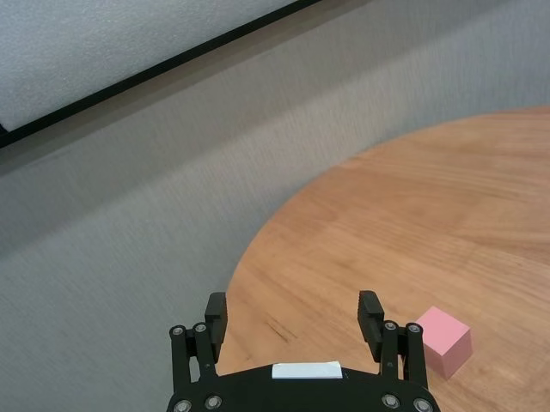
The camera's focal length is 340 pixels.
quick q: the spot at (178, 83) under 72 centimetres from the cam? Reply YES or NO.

YES

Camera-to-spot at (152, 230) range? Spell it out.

fifty centimetres

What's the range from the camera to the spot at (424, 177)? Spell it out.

forty-five centimetres

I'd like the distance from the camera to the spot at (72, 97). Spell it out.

thirty-nine centimetres

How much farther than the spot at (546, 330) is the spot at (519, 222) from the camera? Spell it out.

nine centimetres

